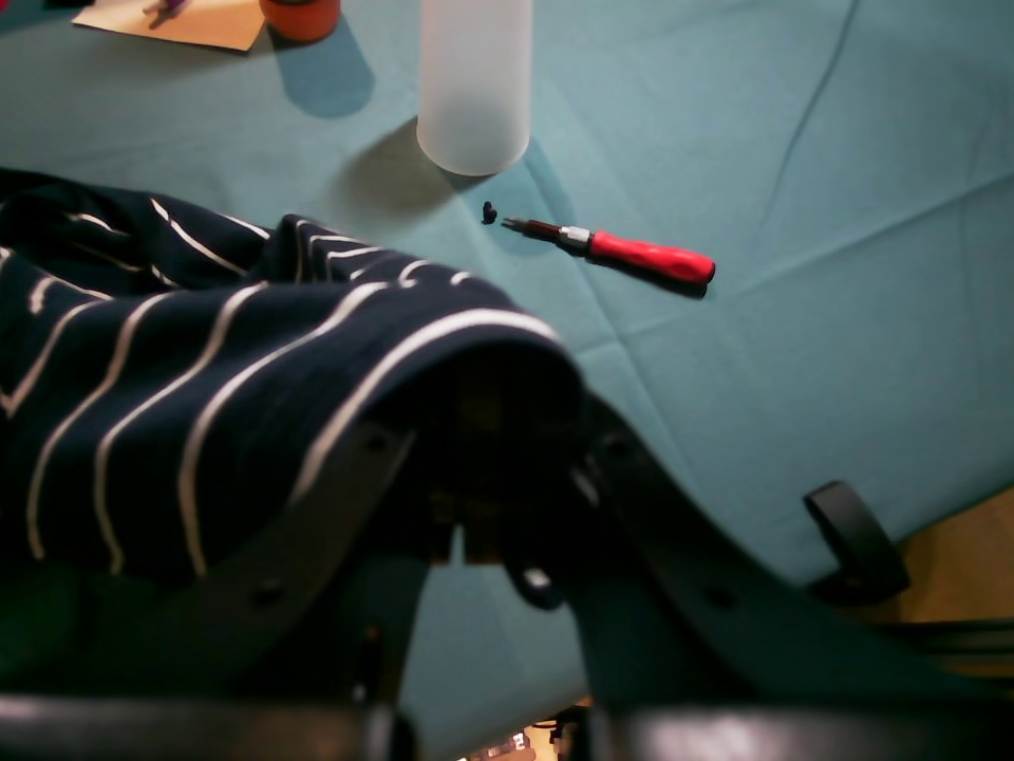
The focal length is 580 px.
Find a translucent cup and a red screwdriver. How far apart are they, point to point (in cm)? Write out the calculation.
Translucent cup: at (473, 84), depth ~ 36.5 cm
Red screwdriver: at (643, 255), depth ~ 38.1 cm
Difference across the image ~ 15.3 cm
Depth difference = 38.1 - 36.5 = 1.6 cm
Straight-line distance = sqrt(difference across the image**2 + depth difference**2) = sqrt(15.3**2 + 1.6**2) = 15.4 cm
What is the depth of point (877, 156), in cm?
44.0
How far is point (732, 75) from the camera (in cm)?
46.9
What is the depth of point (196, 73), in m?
0.434
